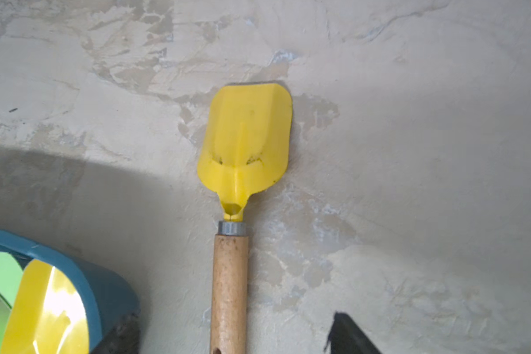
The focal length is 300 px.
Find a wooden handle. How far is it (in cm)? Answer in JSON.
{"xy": [229, 244], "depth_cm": 18.3}
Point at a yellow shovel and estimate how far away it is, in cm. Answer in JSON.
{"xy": [247, 136], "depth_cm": 20.7}
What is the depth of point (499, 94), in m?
0.195
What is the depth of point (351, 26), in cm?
23.6
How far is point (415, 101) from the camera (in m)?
0.208
